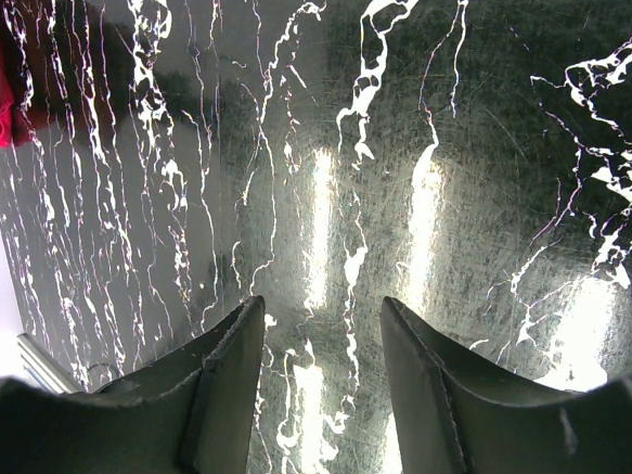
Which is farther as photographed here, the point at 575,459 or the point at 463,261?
the point at 463,261

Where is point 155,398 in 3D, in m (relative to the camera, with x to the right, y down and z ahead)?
(-0.024, 0.025, 0.064)

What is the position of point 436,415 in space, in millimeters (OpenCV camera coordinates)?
(22, 33, 75)

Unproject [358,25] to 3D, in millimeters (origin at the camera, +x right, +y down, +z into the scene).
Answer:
(22, -110, 223)

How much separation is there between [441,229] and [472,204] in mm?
21

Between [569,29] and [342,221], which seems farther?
[342,221]

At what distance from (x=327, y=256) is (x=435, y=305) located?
76 millimetres

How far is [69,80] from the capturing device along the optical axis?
441mm

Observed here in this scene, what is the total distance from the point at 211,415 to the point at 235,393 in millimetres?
21

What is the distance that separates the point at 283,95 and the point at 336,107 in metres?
0.041

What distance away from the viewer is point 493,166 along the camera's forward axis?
195mm

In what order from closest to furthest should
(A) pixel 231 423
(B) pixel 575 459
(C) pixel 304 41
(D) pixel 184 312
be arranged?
(B) pixel 575 459 < (A) pixel 231 423 < (C) pixel 304 41 < (D) pixel 184 312

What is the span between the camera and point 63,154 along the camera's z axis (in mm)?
495

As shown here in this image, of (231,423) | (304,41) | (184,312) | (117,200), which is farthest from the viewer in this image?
(117,200)

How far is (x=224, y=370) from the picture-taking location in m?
0.092

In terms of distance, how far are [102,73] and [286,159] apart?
237 mm

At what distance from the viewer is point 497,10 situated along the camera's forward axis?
18.0 cm

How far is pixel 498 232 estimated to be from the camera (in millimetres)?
201

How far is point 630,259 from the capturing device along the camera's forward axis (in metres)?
0.169

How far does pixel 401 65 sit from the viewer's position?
0.699 feet

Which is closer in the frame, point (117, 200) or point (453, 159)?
point (453, 159)

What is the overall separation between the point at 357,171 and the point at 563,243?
0.112m

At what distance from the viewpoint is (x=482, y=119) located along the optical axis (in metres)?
0.194
